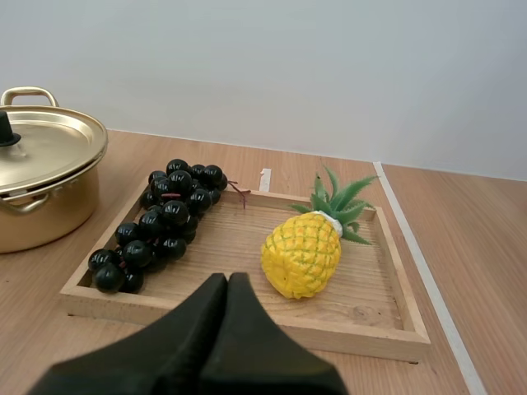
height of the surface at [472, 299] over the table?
It's 0 mm up.
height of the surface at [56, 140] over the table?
Its height is 73 mm.
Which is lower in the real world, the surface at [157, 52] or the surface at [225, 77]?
It's the surface at [225, 77].
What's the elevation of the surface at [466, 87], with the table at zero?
It's 124 mm up.
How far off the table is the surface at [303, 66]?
It's 124 mm up.
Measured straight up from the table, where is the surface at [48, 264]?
Its height is 0 mm.
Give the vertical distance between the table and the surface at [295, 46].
It's 148 mm up.
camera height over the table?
The camera is at 221 mm.
